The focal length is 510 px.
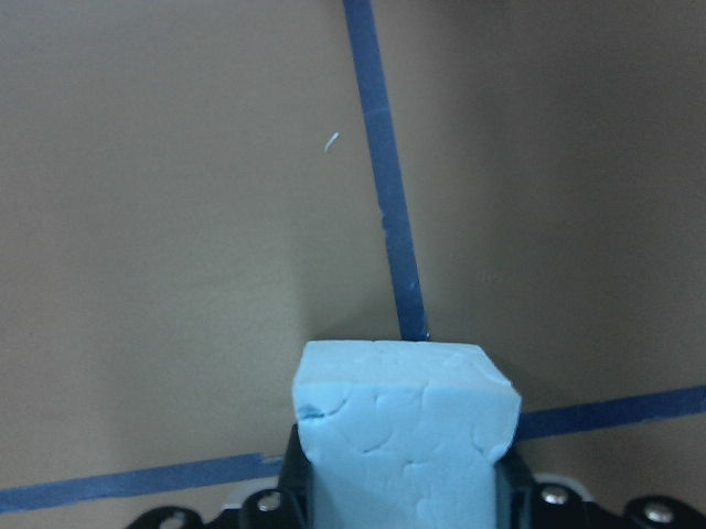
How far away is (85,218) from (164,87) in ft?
0.189

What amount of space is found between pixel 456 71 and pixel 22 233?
17.3 centimetres

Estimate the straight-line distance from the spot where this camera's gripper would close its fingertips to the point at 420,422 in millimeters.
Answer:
33

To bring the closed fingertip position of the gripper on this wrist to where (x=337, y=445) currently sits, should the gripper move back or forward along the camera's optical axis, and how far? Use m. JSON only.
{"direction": "back", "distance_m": 0.027}

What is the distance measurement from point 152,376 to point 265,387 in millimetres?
43

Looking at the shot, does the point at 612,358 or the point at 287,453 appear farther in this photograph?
the point at 612,358

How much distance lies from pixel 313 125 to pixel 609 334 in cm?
13.0

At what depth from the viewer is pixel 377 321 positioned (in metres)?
0.188

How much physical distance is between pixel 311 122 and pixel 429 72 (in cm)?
4.6

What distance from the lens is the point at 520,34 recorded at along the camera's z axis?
0.588 feet

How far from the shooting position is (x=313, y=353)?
0.521 feet

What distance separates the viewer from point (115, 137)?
7.49 inches

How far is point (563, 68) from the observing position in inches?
7.05

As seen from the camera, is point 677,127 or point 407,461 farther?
point 677,127

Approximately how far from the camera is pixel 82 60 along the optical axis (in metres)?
0.189

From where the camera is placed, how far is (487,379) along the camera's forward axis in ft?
0.454

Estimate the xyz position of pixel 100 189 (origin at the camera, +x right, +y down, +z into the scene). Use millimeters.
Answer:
(-96, -29, 192)

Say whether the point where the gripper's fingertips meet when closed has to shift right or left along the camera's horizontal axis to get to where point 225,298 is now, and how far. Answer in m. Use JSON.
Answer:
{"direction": "left", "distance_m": 0.061}

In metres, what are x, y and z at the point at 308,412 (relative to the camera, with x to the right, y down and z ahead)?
(-0.012, 0.038, 0.133)

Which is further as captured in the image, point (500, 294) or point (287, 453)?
point (500, 294)

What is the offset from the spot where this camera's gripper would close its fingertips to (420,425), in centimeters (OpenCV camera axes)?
(0.4, -1.6, -2.8)

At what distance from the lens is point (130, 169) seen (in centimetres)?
19.1

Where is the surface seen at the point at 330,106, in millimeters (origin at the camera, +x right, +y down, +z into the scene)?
(-9, -58, 185)

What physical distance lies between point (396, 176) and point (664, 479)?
147 mm

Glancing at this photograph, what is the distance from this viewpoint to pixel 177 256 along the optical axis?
0.627ft
